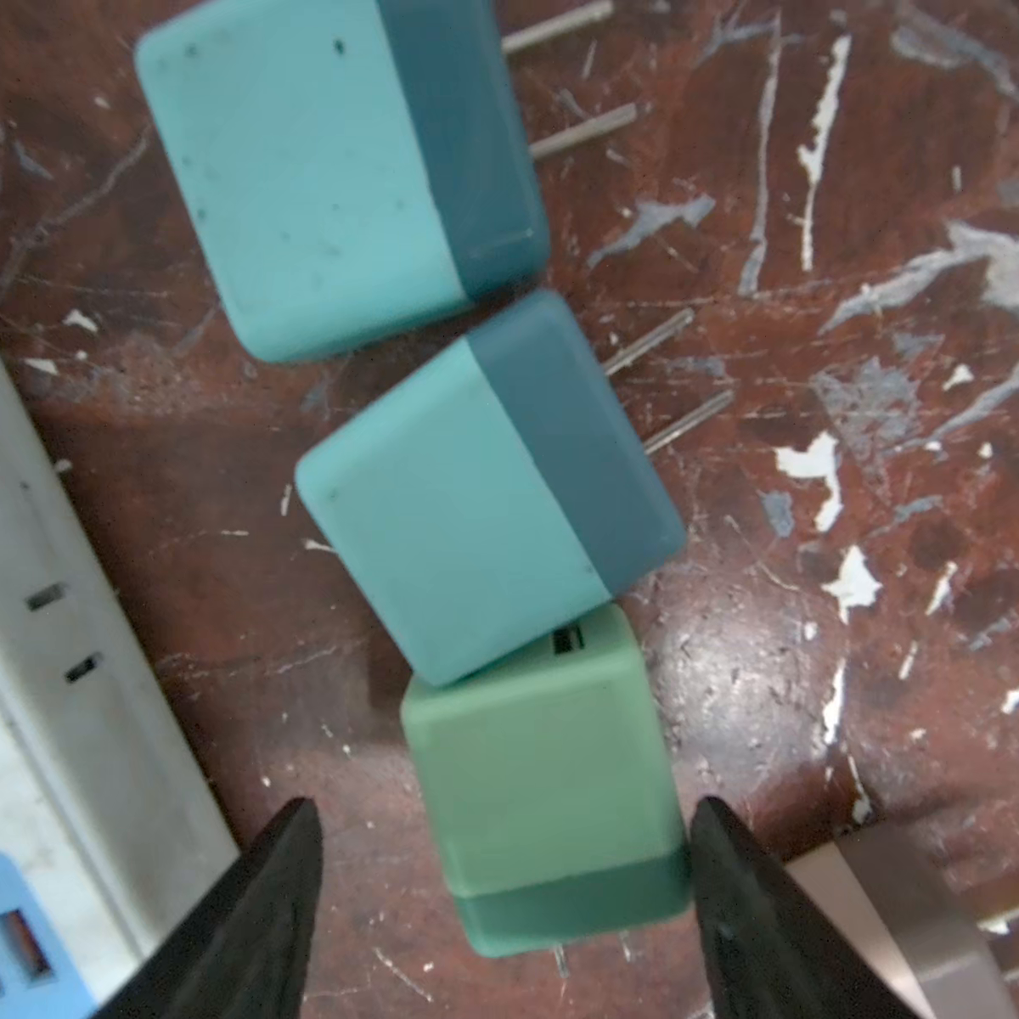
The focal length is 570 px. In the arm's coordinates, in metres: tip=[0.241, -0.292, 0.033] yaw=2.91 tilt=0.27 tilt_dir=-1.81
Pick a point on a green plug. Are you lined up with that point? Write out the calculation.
Green plug: pixel (540, 776)
Spot straight below the gripper: (505, 829)
Offset right in the image ≈ 0.006 m
Offset up in the image ≈ 0.011 m
Image right, in the arm's axes = (cos(yaw), sin(yaw)) = (cos(2.91), sin(2.91)) = (-0.973, 0.230)
Image up, in the arm's axes = (-sin(yaw), cos(yaw)) = (-0.230, -0.973)
Move = offset right × image right + offset up × image up = 0.006 × (-0.973, 0.230) + 0.011 × (-0.230, -0.973) = (-0.008, -0.009) m
New position = tip + move = (0.241, -0.292) + (-0.008, -0.009) = (0.233, -0.301) m
Length of the move = √((-0.008)² + (-0.009)²) = 0.012 m
Lined up (within 0.02 m)? 0.012 < 0.02, so yes
